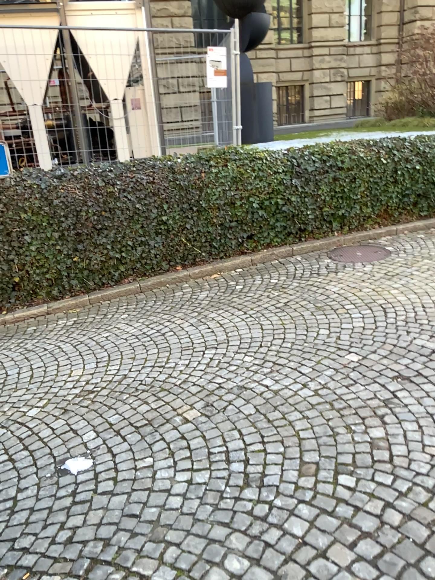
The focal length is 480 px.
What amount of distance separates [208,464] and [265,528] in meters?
0.57

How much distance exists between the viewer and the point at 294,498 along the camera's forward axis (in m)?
2.27

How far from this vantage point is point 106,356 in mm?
4230

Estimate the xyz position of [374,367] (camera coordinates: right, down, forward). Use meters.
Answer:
(1.14, 0.60, 3.45)

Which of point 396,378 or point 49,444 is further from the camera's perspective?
point 396,378

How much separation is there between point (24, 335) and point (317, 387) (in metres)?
3.16

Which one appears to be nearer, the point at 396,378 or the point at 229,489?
the point at 229,489

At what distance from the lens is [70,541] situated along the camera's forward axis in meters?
2.20

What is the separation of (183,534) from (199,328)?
2.48 meters

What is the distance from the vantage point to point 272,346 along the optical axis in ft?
13.1

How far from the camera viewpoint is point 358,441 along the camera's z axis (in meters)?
2.64

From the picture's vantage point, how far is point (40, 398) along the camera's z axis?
3.64 meters

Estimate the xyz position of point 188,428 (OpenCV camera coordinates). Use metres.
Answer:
(-0.18, 0.91, 3.00)

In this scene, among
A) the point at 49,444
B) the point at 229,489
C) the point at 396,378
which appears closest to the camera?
the point at 229,489

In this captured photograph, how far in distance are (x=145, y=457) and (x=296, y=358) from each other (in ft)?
4.90

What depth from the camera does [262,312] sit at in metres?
4.69

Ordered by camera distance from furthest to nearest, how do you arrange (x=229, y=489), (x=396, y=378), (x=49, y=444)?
(x=396, y=378) > (x=49, y=444) > (x=229, y=489)

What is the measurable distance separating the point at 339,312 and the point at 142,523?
284 cm

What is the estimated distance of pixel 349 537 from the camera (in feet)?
6.63

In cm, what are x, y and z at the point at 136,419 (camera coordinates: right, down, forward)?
(-54, 90, 318)

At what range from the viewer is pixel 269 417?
300 cm

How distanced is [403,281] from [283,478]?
3.19 meters
